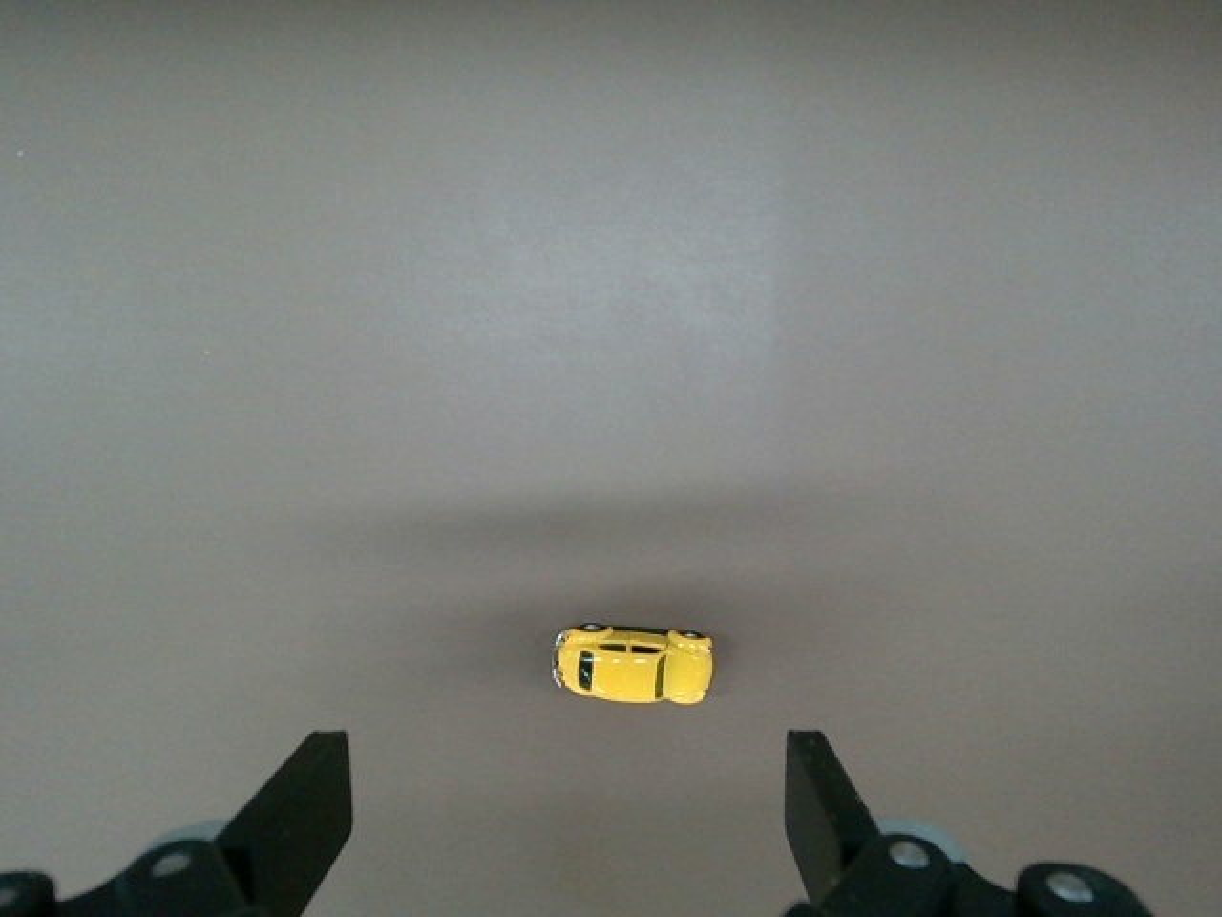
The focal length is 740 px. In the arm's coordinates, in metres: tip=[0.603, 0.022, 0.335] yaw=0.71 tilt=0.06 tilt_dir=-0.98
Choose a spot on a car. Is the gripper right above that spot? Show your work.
Car: at (608, 663)
Going straight down, the gripper lands at: (605, 483)
Error right in the picture ≈ -0.001 m
Error up in the picture ≈ -0.113 m
Picture right, in the arm's axes = (cos(yaw), sin(yaw)) = (cos(0.71), sin(0.71)) = (0.758, 0.652)
Picture up, in the arm's axes = (-sin(yaw), cos(yaw)) = (-0.652, 0.758)
Move = error right × picture right + error up × picture up = -0.001 × (0.758, 0.652) + (-0.113) × (-0.652, 0.758) = (0.073, -0.086) m
Goal = tip + move = (0.603, 0.022) + (0.073, -0.086) = (0.676, -0.064) m
Length of the move = √(0.073² + (-0.086)²) = 0.113 m
Lined up (within 0.02 m)? 0.113 ≥ 0.02, so no
